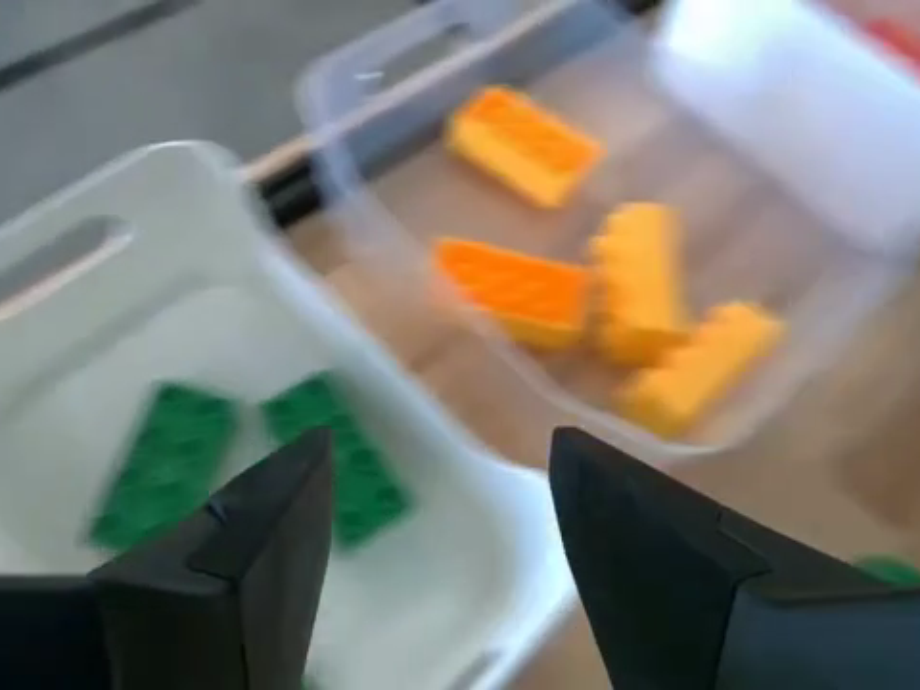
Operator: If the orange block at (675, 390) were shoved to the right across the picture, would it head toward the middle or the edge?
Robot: The edge.
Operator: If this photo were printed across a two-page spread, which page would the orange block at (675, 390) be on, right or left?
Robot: Right.
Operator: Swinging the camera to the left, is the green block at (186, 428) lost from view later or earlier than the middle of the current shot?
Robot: Later.
